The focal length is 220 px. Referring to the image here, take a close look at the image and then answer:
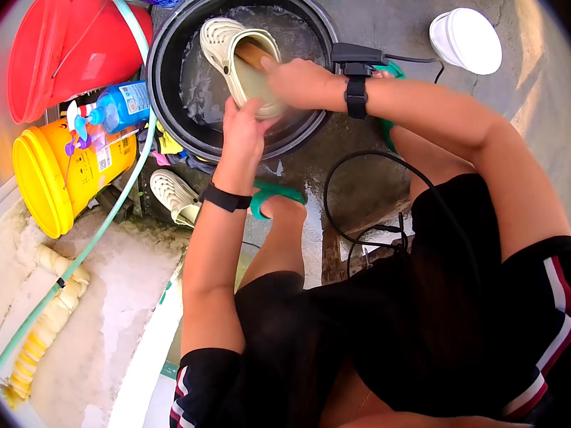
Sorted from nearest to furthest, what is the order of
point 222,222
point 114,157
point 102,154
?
point 222,222 → point 102,154 → point 114,157

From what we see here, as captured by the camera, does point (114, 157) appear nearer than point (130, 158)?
Yes

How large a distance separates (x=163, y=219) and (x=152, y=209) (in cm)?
6.5

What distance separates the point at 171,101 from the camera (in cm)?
40.2

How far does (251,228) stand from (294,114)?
0.454 m

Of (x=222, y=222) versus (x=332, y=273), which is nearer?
(x=222, y=222)

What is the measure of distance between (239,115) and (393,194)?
22.50 inches

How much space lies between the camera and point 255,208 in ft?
2.061

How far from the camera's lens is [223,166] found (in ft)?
1.034

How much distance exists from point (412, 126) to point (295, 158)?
43.2 centimetres

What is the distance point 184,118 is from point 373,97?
41.0cm

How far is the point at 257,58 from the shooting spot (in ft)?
1.103

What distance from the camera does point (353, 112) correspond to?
0.242m

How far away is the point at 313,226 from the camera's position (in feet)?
2.611

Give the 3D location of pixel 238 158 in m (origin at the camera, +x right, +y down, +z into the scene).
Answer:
(-0.070, -0.082, 0.311)

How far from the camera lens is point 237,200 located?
314 millimetres

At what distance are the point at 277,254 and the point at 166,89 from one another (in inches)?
17.08

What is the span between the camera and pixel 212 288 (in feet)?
0.994

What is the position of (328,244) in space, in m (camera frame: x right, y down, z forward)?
(0.139, 0.098, 0.700)

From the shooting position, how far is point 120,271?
1.731 feet

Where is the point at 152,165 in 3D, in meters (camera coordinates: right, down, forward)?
(-0.478, -0.176, 0.670)

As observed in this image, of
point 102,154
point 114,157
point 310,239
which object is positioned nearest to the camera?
point 102,154
